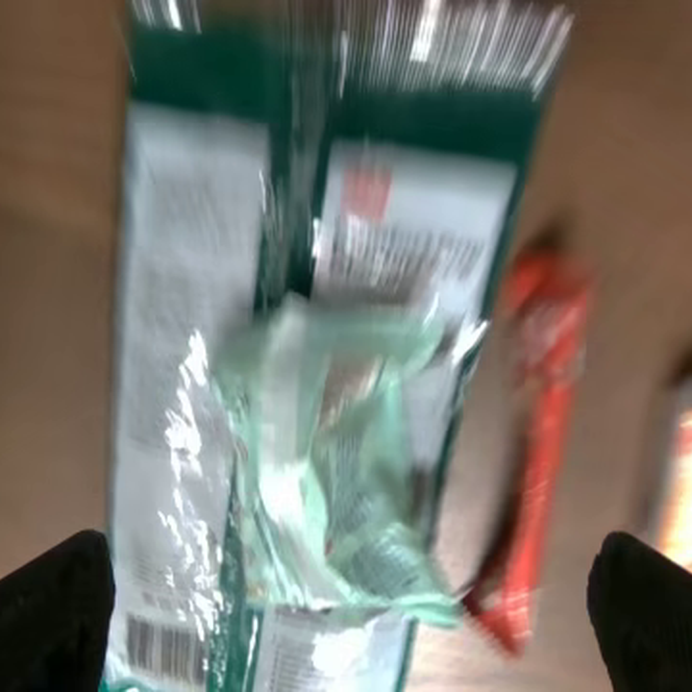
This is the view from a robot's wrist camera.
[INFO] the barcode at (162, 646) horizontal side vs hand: left
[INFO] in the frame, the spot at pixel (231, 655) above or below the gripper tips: below
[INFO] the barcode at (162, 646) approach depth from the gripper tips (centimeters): 11.2
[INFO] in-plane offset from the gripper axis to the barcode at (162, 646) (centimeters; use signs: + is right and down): -7.8, 16.1
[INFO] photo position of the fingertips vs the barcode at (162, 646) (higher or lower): higher
